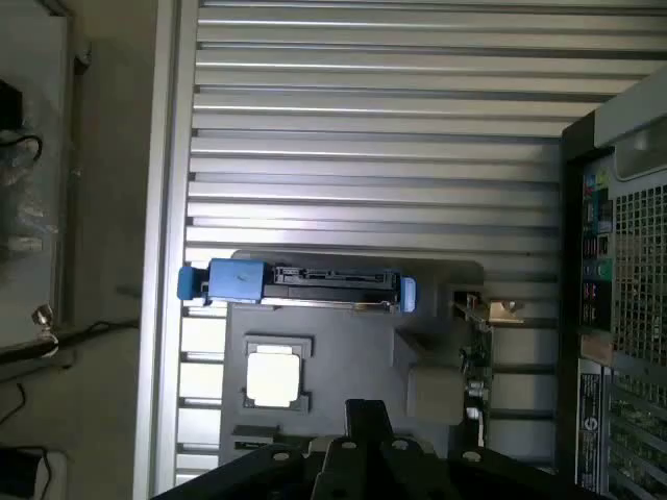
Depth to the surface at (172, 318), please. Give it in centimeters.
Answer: 36.2 centimeters.
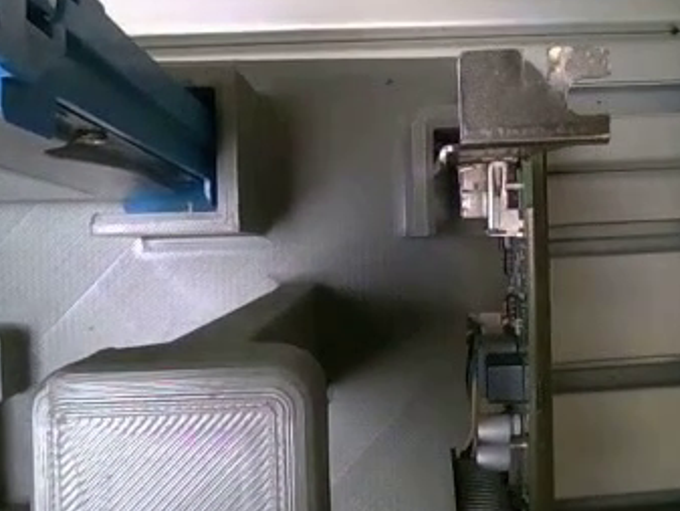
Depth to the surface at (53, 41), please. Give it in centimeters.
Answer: 9.6 centimeters.
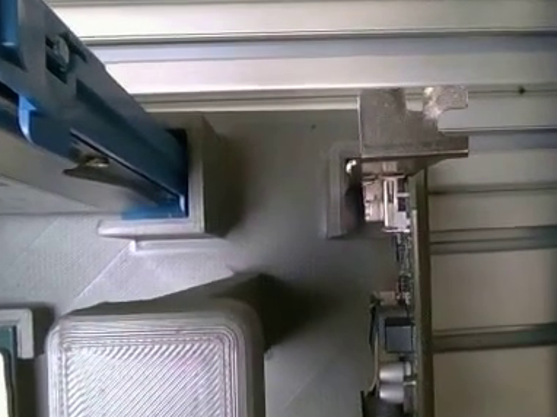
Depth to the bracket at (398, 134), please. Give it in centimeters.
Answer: 9.8 centimeters.
